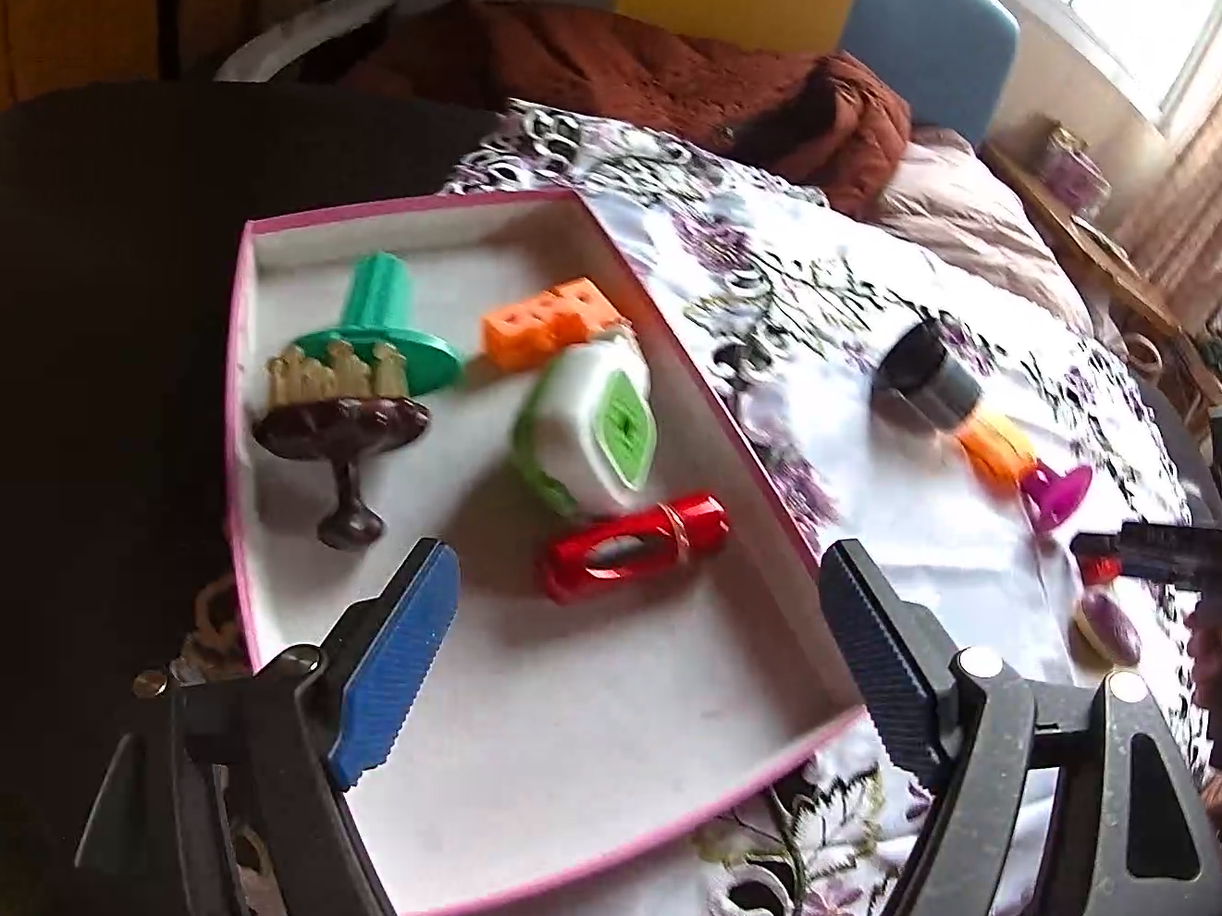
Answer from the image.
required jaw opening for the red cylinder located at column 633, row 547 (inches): 1.0
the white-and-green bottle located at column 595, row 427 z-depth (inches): 7.4
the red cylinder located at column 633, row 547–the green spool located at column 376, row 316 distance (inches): 5.2
